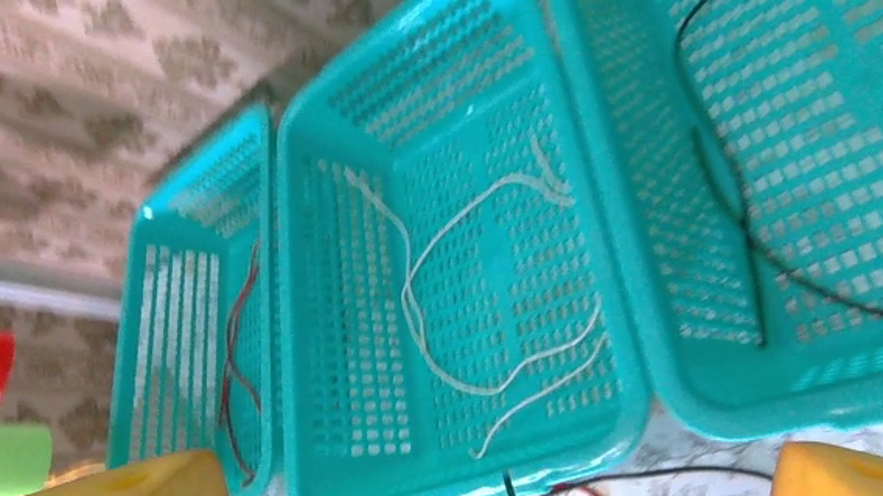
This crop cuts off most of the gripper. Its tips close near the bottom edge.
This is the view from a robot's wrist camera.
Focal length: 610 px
(1) How much does the wrist need to advance for the fingertips to be even with the teal basket near (849, 120)?
1: 10.6 inches 2: 3.6 inches 3: 6.1 inches
Solution: 1: 10.6 inches
(2) Determine the left-right offset of the teal basket near (849, 120) from the fingertips.
1: left by 8.0 inches 2: right by 8.0 inches
Solution: 2: right by 8.0 inches
